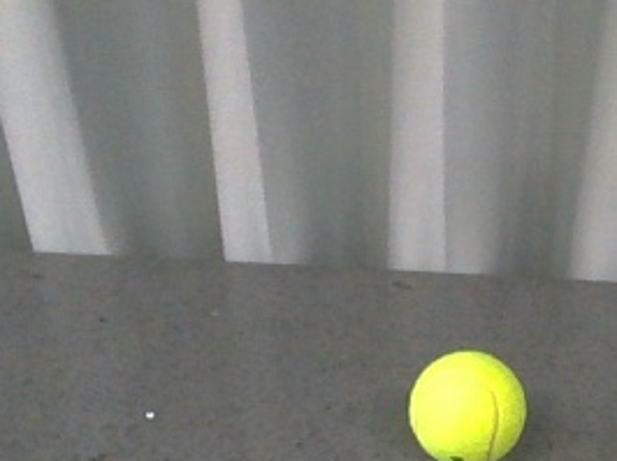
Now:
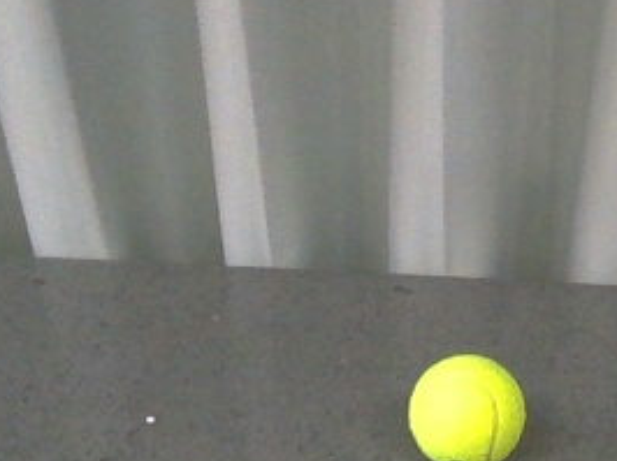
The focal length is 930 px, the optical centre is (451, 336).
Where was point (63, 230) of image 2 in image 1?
[62, 225]
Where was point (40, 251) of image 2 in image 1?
[39, 246]
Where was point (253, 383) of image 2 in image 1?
[253, 379]
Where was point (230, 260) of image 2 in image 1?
[230, 256]
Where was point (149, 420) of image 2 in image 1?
[149, 415]
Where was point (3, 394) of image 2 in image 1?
[2, 390]
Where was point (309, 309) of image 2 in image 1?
[309, 305]
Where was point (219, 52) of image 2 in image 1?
[219, 47]
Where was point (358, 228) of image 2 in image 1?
[358, 224]
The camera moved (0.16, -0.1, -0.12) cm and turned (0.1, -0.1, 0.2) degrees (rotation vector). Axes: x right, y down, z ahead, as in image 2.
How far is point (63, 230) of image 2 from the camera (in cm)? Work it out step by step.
Match in image 1: (62, 225)
Lens distortion: small
With the camera's turn undone = (62, 225) rotated by (-0.1, 0.1, -0.2) degrees = (64, 228)
Parallax in y = 228 − 230 = -2 px, too small to triangulate
Depth ≈ 74.1 cm
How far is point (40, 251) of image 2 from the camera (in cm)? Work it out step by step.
Match in image 1: (39, 246)
Lens distortion: small
With the camera's turn undone = (39, 246) rotated by (-0.1, 0.1, -0.2) degrees = (41, 249)
Parallax in y = 249 − 251 = -2 px, too small to triangulate
Depth ≈ 75.2 cm
